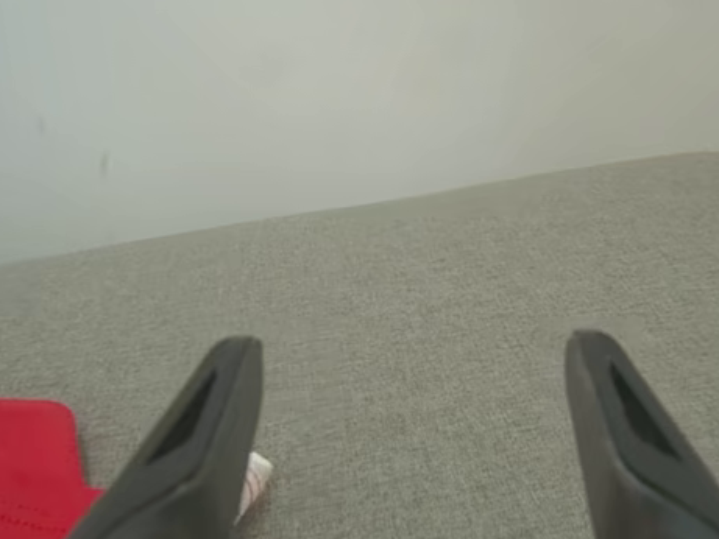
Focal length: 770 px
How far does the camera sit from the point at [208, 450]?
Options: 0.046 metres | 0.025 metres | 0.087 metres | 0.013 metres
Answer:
0.087 metres
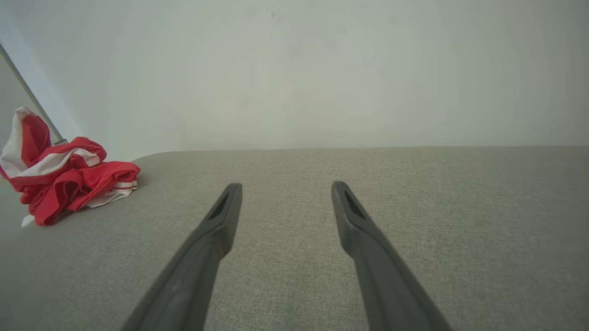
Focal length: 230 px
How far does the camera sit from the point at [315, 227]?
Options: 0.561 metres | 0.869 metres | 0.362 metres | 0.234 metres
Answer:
0.234 metres
